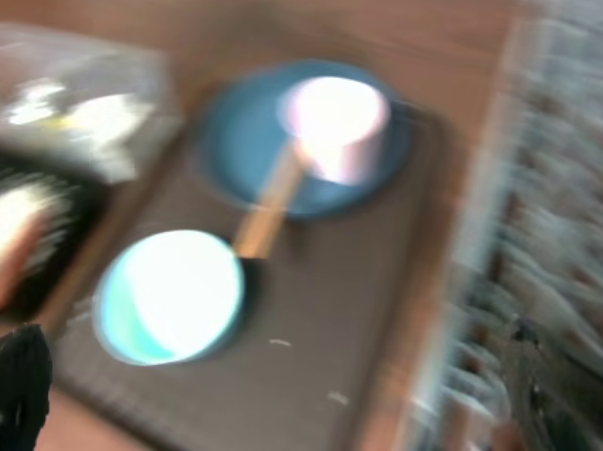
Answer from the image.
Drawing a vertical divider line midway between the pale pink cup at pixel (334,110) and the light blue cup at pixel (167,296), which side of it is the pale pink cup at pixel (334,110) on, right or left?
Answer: right
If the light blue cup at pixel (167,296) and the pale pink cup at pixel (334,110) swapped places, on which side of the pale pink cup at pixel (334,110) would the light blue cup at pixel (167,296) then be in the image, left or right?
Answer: right
